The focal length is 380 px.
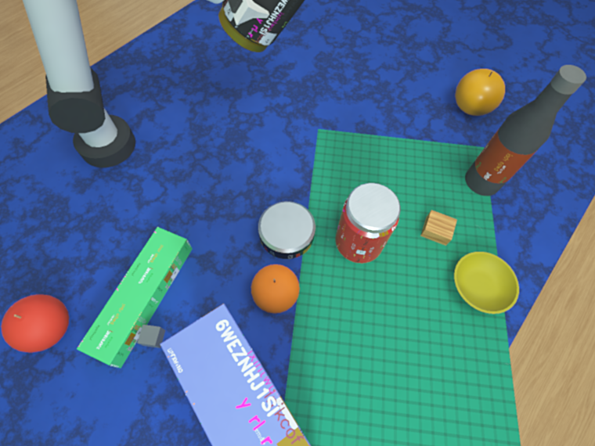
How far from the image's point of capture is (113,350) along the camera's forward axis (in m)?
0.481

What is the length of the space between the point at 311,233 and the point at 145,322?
0.262 m

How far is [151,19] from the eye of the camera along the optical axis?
1986 mm

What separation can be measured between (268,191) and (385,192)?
0.213m

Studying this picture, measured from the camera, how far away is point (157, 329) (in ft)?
1.664

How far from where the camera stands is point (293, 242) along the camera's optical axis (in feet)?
1.812

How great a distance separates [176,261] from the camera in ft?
1.793

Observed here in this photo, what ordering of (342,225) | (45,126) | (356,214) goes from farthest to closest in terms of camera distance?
1. (45,126)
2. (342,225)
3. (356,214)

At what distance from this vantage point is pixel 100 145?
2.034 feet

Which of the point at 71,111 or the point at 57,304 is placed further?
the point at 71,111

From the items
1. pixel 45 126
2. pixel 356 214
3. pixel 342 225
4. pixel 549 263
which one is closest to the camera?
pixel 356 214

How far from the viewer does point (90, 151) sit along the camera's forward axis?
0.617 metres

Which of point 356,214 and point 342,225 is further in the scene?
point 342,225

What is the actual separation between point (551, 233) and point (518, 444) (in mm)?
319

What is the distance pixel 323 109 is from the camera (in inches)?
28.00

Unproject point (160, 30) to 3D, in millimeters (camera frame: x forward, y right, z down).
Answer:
(798, -287, -404)

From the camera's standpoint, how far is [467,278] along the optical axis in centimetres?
56.5

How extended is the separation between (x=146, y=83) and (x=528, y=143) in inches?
26.02

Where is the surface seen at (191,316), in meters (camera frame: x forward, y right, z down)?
(0.539, -0.149, 0.132)

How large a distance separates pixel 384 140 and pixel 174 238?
1.301ft

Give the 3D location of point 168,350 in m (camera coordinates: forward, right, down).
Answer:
(0.328, -0.110, 0.109)

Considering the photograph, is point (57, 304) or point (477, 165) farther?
point (477, 165)

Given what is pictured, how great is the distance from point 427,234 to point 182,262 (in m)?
0.373
